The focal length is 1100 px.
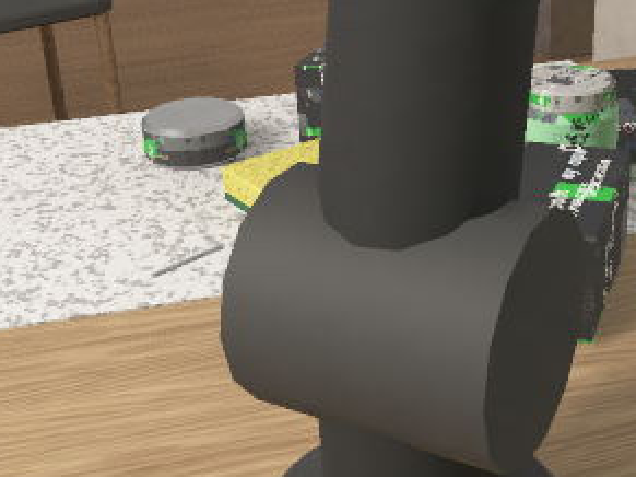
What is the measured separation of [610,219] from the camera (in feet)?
2.093

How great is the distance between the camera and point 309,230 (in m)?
0.395

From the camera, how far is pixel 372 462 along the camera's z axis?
1.351ft

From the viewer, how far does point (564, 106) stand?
27.79 inches

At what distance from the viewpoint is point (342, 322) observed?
1.247ft

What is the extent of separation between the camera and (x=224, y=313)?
0.407 meters

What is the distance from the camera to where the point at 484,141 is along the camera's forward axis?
1.218 feet
